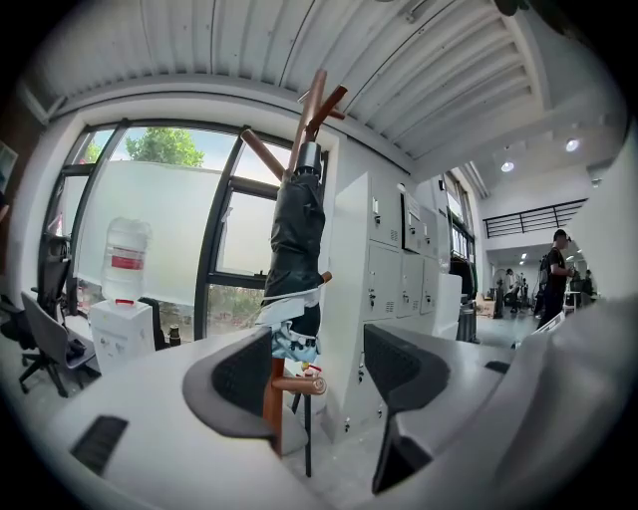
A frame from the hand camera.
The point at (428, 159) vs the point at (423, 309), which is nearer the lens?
The point at (423, 309)
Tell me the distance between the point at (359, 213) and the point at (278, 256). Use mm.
Approximately 845 mm
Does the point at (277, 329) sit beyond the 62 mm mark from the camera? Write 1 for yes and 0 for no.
1
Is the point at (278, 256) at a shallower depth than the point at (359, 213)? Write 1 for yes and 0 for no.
1
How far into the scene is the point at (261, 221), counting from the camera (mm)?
Approximately 1275 mm
